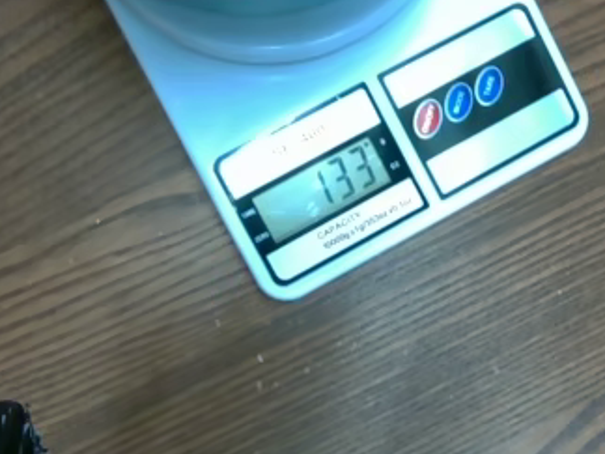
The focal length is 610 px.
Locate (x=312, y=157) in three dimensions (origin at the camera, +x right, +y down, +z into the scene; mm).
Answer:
(4, -27, 236)

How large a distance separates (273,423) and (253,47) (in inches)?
5.81

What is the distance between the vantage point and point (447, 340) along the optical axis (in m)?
0.250

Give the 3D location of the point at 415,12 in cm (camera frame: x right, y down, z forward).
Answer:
(4.5, -8.5, 23.7)

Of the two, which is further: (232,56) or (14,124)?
(14,124)

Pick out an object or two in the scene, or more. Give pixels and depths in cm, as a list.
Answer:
- scale [506, 148]: 24.0 cm
- display [335, 184]: 23.7 cm

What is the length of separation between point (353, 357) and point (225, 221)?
0.077m

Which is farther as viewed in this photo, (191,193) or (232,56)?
(191,193)

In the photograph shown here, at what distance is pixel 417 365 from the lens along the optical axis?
249mm

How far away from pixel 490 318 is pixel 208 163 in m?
0.131

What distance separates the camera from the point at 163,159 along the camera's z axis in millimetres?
255

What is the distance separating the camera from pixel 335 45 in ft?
0.755

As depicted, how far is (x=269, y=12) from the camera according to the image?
0.200 metres

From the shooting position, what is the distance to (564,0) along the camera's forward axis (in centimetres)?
26.1

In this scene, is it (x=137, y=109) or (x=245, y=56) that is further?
(x=137, y=109)

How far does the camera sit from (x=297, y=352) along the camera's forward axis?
0.818 ft

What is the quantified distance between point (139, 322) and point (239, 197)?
67mm

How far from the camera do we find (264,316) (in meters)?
0.250
